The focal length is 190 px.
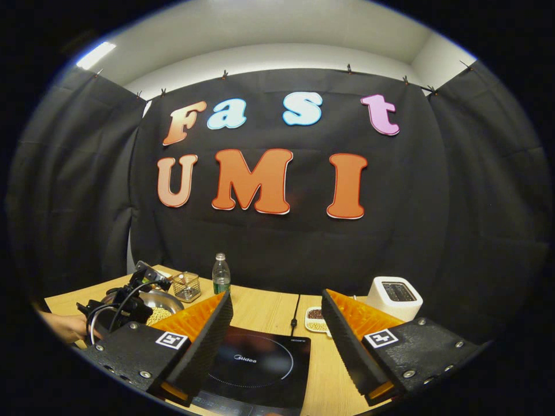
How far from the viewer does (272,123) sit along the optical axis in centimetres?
80.4

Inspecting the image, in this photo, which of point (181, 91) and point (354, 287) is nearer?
point (354, 287)

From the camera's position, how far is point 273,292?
772 mm

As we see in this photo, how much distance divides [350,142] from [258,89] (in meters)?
0.593

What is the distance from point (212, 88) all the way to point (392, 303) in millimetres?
1448

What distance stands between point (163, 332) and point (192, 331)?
19mm

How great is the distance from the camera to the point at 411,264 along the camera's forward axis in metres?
0.713

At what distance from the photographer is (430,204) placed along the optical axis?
0.675 meters

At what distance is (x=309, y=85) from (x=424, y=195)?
0.845 metres

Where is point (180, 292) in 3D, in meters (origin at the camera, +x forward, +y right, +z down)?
(0.586, -0.377, 0.370)

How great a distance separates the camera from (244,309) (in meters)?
0.595

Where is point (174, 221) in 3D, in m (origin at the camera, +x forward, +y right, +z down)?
(0.917, -0.561, 0.078)

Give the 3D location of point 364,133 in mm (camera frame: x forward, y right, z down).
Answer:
(731, 399, -391)

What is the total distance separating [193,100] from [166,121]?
0.770ft

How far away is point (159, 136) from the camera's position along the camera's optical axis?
95.6 cm

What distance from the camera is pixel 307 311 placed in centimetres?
58.4

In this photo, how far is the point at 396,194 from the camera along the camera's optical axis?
717 millimetres

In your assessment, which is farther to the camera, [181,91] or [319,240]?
[181,91]

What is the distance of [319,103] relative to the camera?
758 millimetres

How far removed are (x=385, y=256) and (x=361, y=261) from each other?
0.122 m
